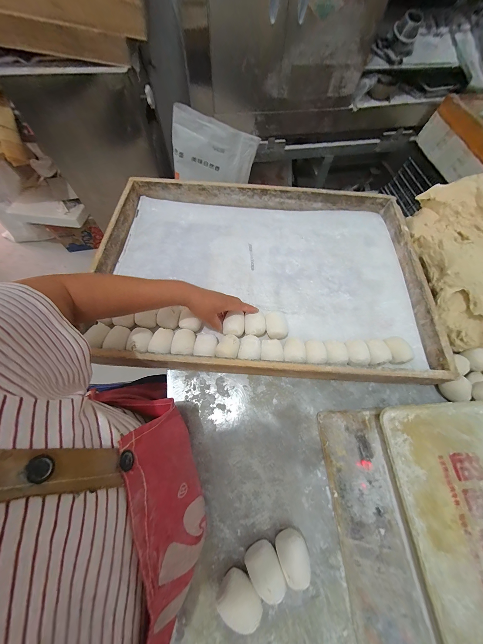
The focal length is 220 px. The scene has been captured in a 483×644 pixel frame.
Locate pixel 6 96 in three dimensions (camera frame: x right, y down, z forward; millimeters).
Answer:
(-968, -928, 893)

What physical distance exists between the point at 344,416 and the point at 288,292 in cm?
31.2

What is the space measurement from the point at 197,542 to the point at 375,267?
0.706 meters

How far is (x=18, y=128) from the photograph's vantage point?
0.968m

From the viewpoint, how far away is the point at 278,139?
124.8cm

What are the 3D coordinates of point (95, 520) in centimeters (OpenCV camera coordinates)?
(-13.0, 17.6, 19.3)

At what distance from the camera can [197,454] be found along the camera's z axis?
1.386 feet

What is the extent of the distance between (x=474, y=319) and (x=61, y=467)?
2.418 feet

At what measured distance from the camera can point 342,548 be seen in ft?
1.207

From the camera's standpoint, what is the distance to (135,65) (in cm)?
84.7

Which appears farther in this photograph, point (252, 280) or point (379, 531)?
point (252, 280)

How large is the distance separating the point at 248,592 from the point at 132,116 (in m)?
1.631

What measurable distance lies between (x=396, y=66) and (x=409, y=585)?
1.823 metres

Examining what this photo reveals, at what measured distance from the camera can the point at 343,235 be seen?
671 mm

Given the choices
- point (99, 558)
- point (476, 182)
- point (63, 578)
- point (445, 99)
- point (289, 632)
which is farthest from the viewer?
point (445, 99)

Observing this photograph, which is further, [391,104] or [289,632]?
[391,104]

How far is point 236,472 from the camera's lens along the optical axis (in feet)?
1.358

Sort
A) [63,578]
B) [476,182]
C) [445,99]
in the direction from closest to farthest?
1. [63,578]
2. [476,182]
3. [445,99]

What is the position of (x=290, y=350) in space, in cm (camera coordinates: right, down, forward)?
(10.7, 6.1, 46.9)

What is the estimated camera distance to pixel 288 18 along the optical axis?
2.874 ft

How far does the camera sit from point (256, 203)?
0.695m

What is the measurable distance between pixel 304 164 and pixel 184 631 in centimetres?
208.6

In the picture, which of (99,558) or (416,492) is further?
(416,492)
